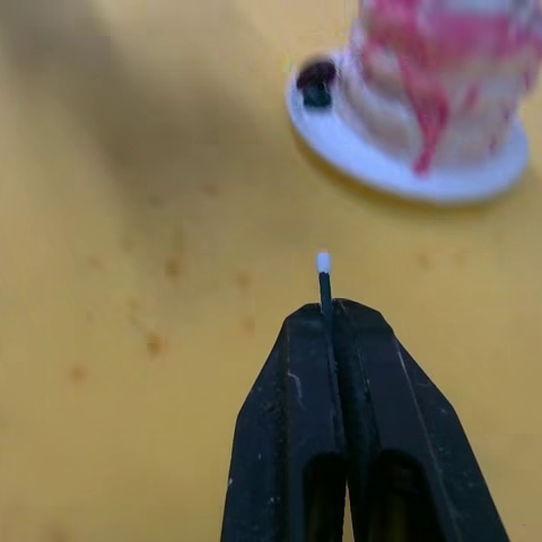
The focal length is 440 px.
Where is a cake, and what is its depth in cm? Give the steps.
Position in the image: (438, 73)
Opposite edges: (337, 86), (533, 86)
Size in pixels = 533 - 337 = 196 px
Real size: about 7.9 cm
Depth = focal length * real size / size in pixels = 440 * 7.9 / 196 = 17.7 cm
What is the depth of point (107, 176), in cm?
17.2
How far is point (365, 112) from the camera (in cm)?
18.6
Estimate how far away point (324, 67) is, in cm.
21.0
